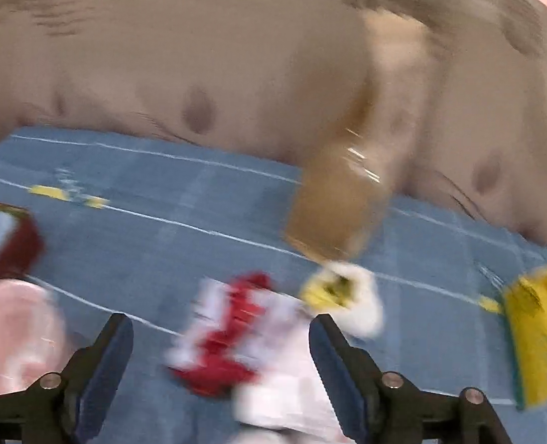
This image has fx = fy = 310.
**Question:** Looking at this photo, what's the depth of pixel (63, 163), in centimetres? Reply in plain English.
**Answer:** In camera coordinates, pixel (63, 163) has a depth of 39.3cm.

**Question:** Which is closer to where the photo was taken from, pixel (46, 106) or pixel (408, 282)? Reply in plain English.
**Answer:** In this photo, of pixel (46, 106) and pixel (408, 282), the one closer to the camera is pixel (408, 282).

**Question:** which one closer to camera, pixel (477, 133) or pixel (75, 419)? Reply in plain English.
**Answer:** Of pixel (477, 133) and pixel (75, 419), the lower depth value goes to pixel (75, 419).

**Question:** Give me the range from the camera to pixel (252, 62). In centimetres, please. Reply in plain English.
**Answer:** The estimated depth of pixel (252, 62) from the camera is 36.6cm.

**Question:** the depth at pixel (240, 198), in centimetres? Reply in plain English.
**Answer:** Pixel (240, 198) is at a depth of 37.8cm.

